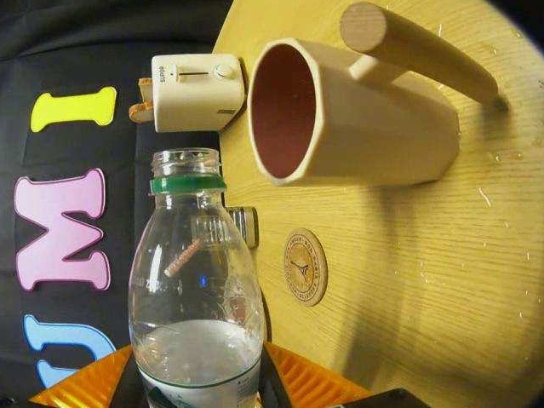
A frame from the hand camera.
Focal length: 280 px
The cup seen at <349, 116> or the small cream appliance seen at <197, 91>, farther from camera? It would be the small cream appliance.
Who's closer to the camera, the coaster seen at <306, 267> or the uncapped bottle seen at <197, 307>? The uncapped bottle, I think.
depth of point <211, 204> Approximately 108 mm.
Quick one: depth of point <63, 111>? Point <63, 111> sits about 628 mm away.
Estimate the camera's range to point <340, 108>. Estimated at 93 mm.
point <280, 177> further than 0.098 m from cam Yes.
